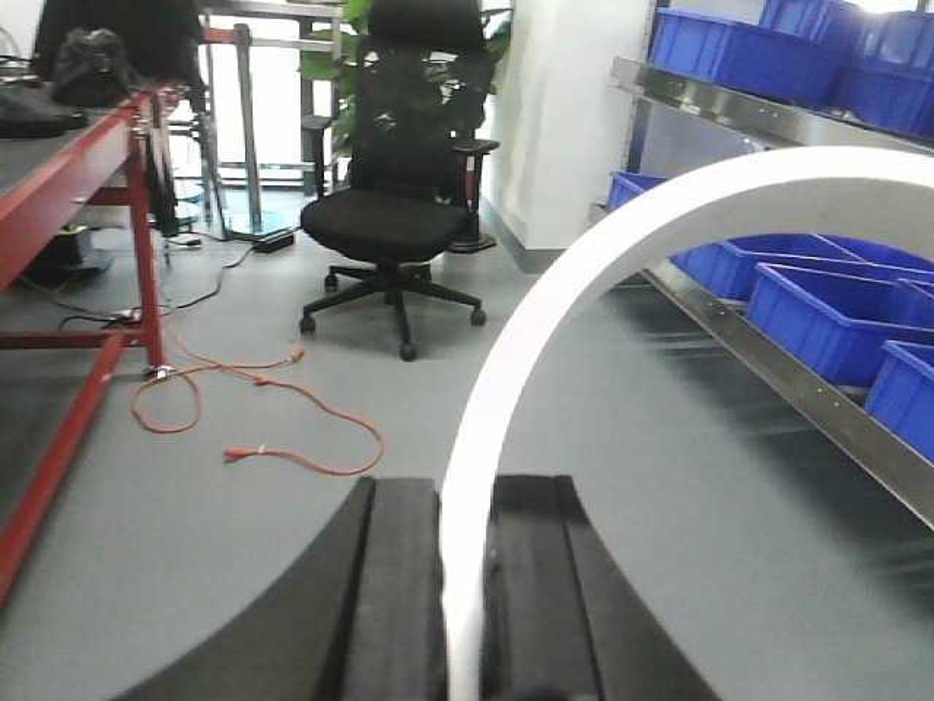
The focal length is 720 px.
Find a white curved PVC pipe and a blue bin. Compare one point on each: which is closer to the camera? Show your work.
White curved PVC pipe: at (851, 190), depth ≈ 12.4 cm
Blue bin: at (899, 400), depth ≈ 142.7 cm
Compare the depths: 12.4 < 142.7
Closer to the camera: white curved PVC pipe
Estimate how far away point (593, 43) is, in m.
2.609
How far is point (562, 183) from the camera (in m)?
2.837
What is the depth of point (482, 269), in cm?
303.0
